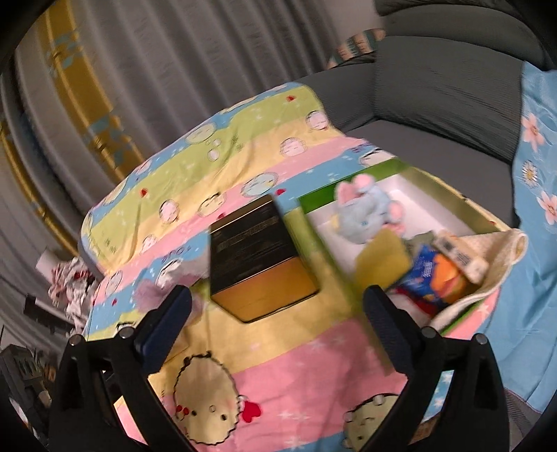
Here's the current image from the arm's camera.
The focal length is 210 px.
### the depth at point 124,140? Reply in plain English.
The depth at point 124,140 is 78.0cm.

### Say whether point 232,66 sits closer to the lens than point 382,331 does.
No.

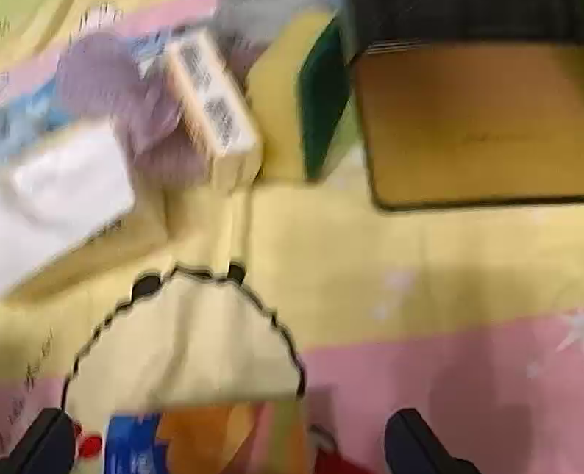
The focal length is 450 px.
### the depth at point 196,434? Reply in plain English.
The depth at point 196,434 is 13.4cm.

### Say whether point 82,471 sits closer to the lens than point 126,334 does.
Yes.

